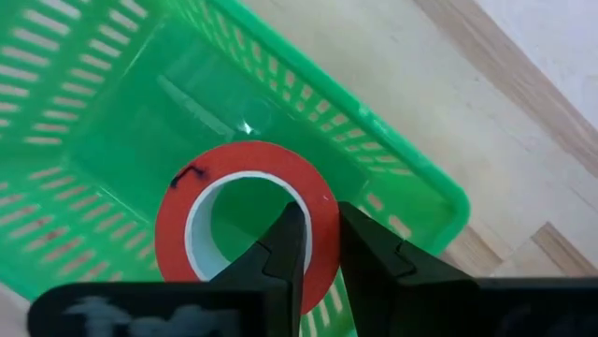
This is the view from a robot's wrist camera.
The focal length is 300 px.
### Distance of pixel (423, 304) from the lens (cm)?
approximately 4.9 centimeters

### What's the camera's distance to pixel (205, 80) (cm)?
approximately 13.7 centimeters

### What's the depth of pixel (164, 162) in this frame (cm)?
approximately 14.3 centimeters

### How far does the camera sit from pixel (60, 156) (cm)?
approximately 13.9 centimeters

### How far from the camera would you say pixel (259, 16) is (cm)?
approximately 13.6 centimeters

